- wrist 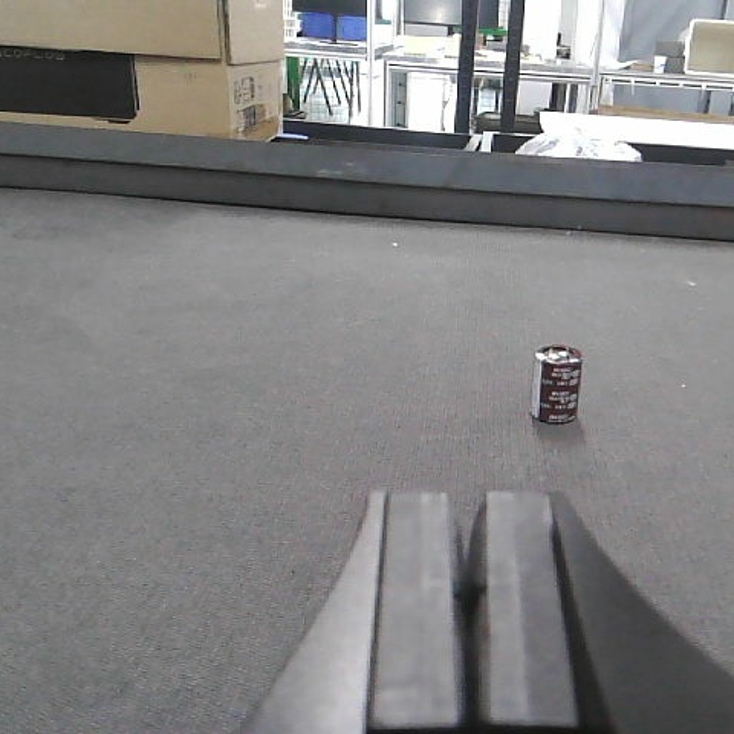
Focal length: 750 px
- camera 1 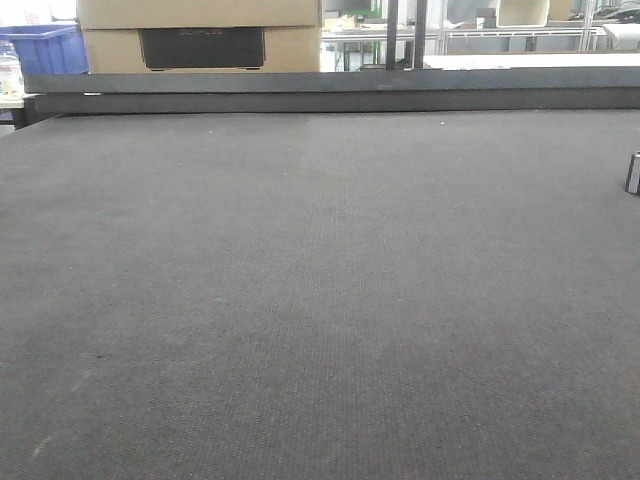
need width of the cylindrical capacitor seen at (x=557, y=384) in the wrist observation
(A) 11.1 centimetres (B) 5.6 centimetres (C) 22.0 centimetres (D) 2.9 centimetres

D

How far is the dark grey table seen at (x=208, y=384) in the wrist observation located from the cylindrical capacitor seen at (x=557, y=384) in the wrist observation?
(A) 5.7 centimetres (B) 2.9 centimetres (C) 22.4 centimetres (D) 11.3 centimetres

C

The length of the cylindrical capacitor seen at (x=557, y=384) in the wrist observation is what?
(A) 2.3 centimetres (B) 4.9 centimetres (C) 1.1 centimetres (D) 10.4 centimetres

B

